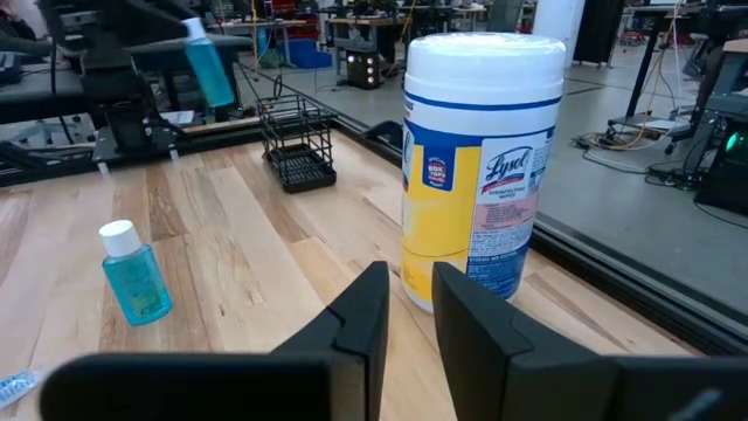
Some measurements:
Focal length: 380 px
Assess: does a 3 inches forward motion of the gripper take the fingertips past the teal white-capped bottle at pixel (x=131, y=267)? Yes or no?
no
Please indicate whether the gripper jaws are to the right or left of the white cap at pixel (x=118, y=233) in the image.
right
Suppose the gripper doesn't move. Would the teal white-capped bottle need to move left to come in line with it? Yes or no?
no
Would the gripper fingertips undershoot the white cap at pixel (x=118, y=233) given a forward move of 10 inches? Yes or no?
no
